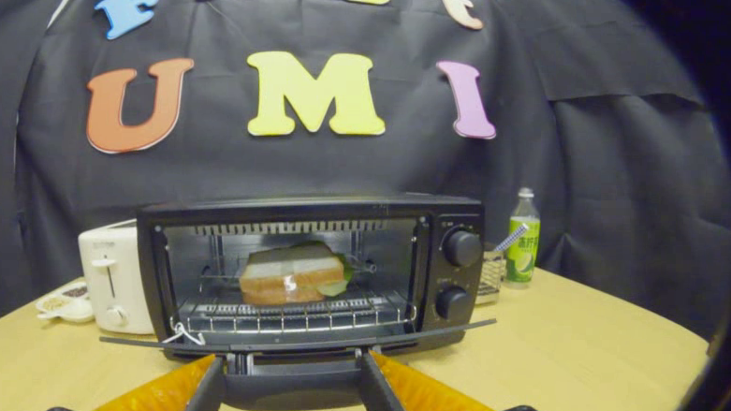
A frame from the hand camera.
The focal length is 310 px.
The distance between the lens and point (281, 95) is 74.3cm.
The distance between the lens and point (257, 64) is 73.7cm.
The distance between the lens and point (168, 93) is 65.1cm.
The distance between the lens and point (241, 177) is 69.4cm.
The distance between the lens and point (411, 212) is 25.6cm.
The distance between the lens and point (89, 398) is 13.8cm.
